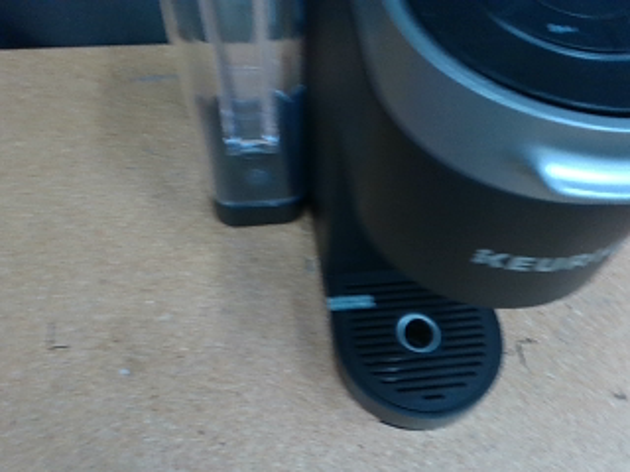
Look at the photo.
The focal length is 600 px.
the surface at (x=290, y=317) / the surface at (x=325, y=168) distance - 0.131 meters
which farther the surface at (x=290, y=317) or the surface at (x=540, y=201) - The surface at (x=290, y=317)
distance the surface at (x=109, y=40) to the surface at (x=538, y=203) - 0.522 meters
